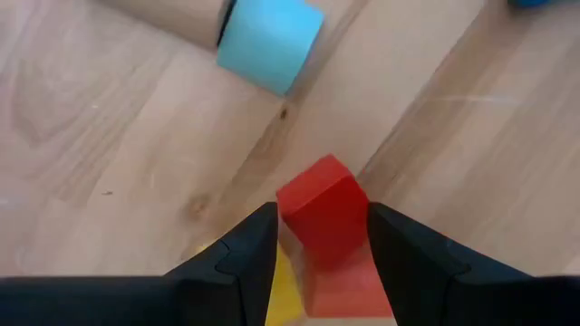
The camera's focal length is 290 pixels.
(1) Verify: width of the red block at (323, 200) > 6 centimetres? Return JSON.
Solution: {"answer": false}
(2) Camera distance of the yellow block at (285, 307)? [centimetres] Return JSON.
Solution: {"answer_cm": 14.6}
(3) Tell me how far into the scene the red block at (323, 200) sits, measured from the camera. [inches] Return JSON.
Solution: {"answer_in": 4.3}
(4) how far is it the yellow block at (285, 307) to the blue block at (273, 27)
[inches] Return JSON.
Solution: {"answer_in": 5.0}
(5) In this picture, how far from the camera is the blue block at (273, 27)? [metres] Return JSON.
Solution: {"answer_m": 0.100}
